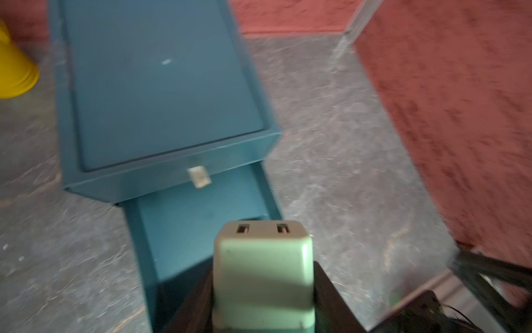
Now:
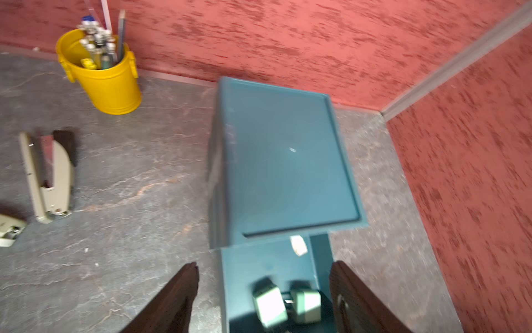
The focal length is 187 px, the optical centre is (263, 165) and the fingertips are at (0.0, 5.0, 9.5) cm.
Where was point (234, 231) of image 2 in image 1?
[68, 168]
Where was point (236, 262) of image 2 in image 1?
[159, 219]
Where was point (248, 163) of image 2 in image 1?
[91, 85]
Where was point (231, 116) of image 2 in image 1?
[60, 30]
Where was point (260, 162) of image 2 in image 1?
[112, 81]
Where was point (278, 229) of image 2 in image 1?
[143, 157]
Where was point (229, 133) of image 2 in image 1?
[56, 51]
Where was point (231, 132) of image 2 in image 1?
[59, 50]
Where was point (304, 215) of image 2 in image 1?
[183, 135]
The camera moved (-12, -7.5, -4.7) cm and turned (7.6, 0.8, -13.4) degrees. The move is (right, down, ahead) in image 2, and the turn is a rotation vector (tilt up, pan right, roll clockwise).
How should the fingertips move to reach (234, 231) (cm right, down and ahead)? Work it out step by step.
In image 1: (68, 168)
Lens distortion: small
Without the rotation = (68, 168) rotated by (-7.6, -0.8, 13.4) degrees = (65, 147)
Disparity in x = 65 - 234 = -169 px
Pixels from centre = 65 - 263 = -198 px
Depth = (focal length × move right - pixels from centre × move ahead) / disparity = (187 × (-12) - (-198) × (-4.7)) / (-169) = (-2244 - 930.6) / (-169) = -3174.6 / (-169) = 18.8 cm
Right of the camera ≈ -3.0 cm
Down from the camera ≈ 6.2 cm
From the fingertips = (right, down, depth) - fingertips = (-3.0, 6.2, 18.8) - (0.0, 5.0, 9.5) = (-3.0, 1.2, 9.3) cm
If I closed now, would that point be between the fingertips? no
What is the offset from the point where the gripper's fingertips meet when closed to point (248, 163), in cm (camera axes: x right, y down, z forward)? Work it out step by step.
In image 1: (91, 85)
Lens distortion: small
Without the rotation = (91, 85) rotated by (-7.6, -0.8, 13.4) degrees = (116, 77)
Disparity in x = 116 - 248 = -132 px
Pixels from centre = 116 - 263 = -147 px
Depth = (focal length × move right - pixels from centre × move ahead) / disparity = (187 × (-12) - (-147) × (-4.7)) / (-132) = (-2244 - 690.9) / (-132) = -2934.9 / (-132) = 22.2 cm
Right of the camera = (x - centre x) × depth / focal length = (248 - 263) × 22.2 / 187 = -1.8 cm
Down from the camera = (y - centre y) × depth / focal length = (163 - 165) × 22.2 / 187 = -0.2 cm
From the fingertips = (right, down, depth) - fingertips = (-1.8, -0.2, 22.2) - (0.0, 5.0, 9.5) = (-1.8, -5.2, 12.7) cm
If I closed now, would that point be between the fingertips? no
